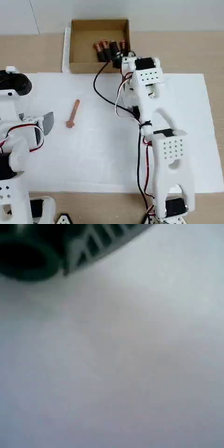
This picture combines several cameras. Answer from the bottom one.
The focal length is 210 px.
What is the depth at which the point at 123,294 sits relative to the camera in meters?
0.127

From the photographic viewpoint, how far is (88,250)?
0.264 feet

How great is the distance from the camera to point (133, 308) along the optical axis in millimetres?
131

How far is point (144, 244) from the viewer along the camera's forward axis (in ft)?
0.370

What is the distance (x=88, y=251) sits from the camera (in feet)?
0.266

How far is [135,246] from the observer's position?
0.372 feet
